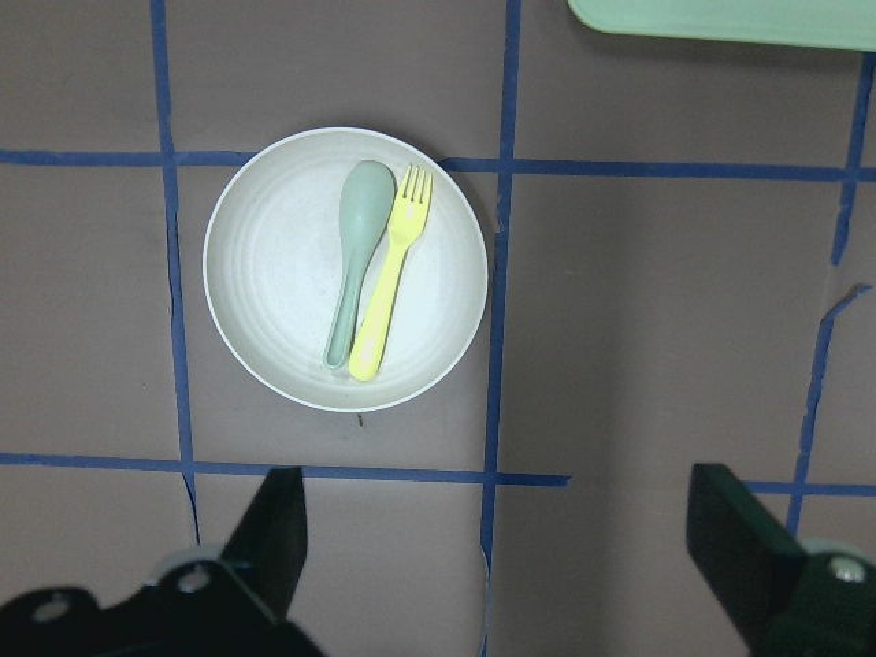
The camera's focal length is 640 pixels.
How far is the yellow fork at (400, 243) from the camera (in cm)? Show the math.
True span ≈ 15.6 cm
Edge pixels: (361, 380), (422, 168)
Span in pixels = √((422 - 361)² + (380 - 168)²) = 221 px
Distance = focal length × true span / span in pixels = 640 × 15.6 / 221 = 45.2 cm
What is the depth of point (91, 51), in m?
0.43
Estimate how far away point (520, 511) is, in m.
0.50
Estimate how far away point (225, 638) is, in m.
0.08
